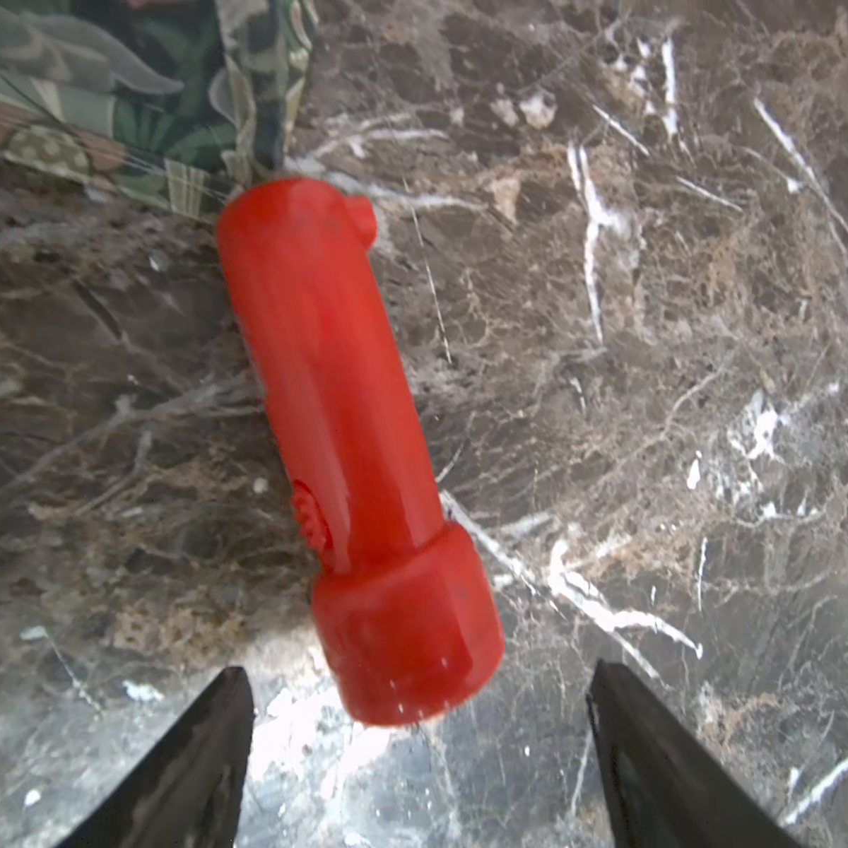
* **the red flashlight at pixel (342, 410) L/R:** left
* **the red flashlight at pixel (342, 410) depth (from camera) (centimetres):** 11.1
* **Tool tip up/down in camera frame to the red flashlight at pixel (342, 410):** up
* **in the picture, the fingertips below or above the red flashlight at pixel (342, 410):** below
